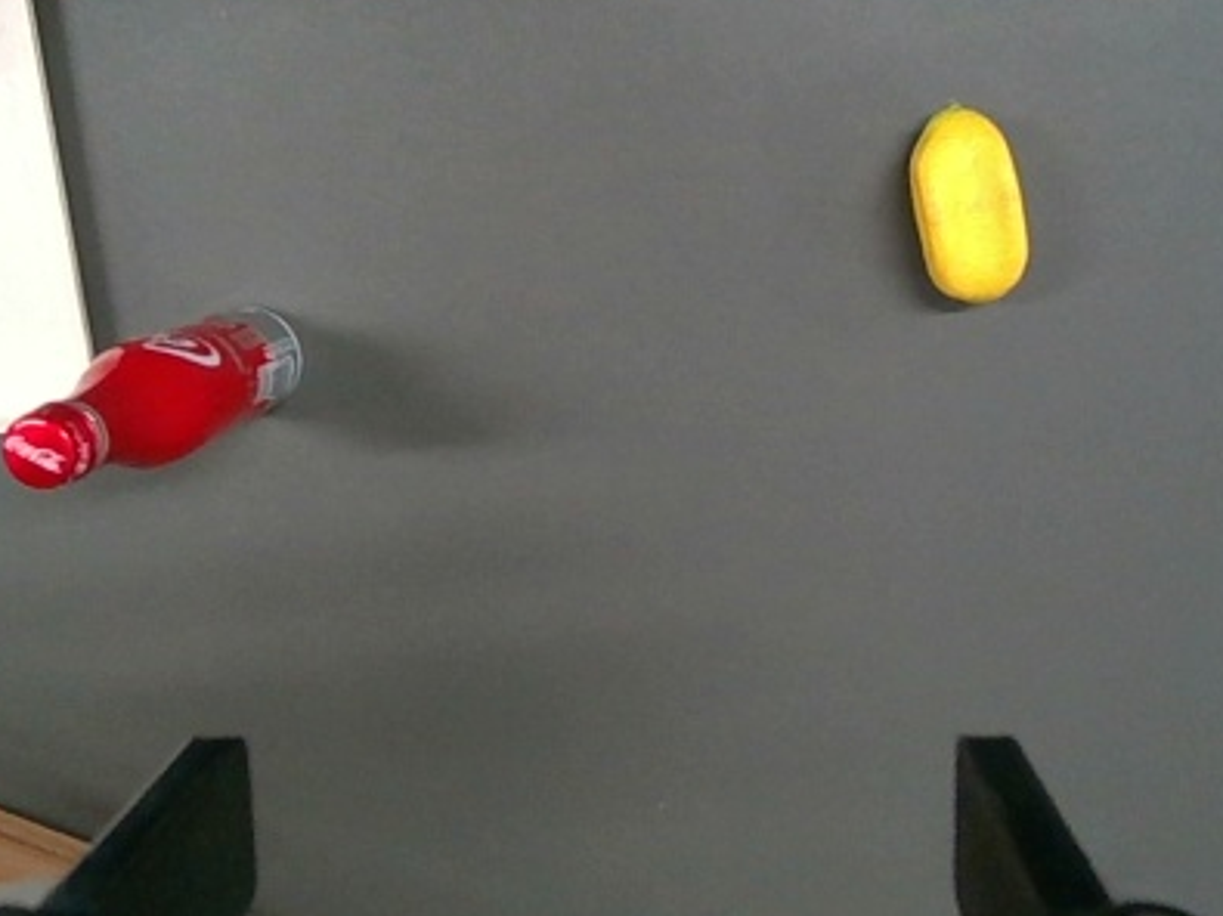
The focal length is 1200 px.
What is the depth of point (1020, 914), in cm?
10.9
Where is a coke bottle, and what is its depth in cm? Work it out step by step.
Pixel: (159, 394)
Edges: (134, 343), (168, 462)
Apparent size = sqrt((168 - 134)^2 + (462 - 343)^2) = 124 px
Physical size ≈ 4.9 cm
Depth = focal length * physical size / apparent size = 1200 * 4.9 / 124 = 47.4 cm
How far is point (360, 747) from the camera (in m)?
0.605
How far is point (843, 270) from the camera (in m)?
0.563
